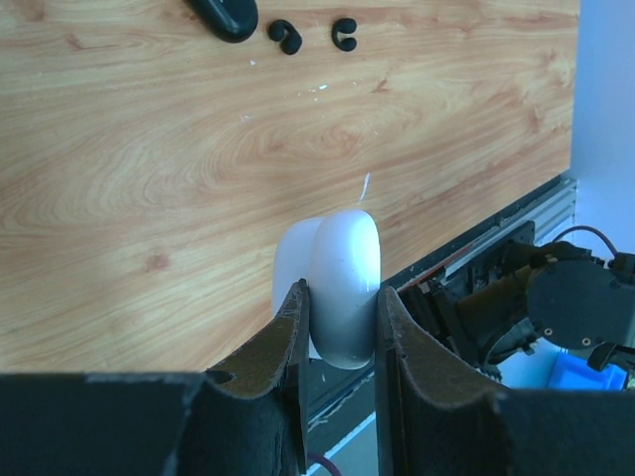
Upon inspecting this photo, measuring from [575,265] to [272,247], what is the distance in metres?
0.229

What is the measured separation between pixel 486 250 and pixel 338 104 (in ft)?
1.143

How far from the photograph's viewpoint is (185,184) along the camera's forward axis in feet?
1.023

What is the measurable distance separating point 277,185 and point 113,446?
1.103ft

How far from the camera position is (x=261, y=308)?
375 millimetres

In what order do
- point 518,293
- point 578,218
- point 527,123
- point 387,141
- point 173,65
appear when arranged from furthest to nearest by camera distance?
point 578,218 → point 527,123 → point 387,141 → point 518,293 → point 173,65

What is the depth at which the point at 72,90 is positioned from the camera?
258mm

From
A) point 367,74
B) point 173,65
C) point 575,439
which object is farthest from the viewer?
point 367,74

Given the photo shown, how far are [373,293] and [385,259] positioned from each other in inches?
13.52

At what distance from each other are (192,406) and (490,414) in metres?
0.027

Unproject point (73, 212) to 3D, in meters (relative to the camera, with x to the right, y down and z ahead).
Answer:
(-0.147, -0.015, 0.270)

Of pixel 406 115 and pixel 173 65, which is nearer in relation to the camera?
pixel 173 65

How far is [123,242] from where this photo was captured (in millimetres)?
292

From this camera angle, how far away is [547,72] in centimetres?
64.6

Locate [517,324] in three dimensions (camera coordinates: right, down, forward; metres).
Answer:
(0.158, 0.068, 0.327)

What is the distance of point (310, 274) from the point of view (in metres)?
0.139

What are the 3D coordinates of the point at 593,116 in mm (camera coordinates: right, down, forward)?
(503, -223, 744)

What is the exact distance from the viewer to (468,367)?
0.083m

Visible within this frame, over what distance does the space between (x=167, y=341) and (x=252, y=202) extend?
4.80 inches

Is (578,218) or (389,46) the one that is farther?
(578,218)

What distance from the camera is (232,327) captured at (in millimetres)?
360

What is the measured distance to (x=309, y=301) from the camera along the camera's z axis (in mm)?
133
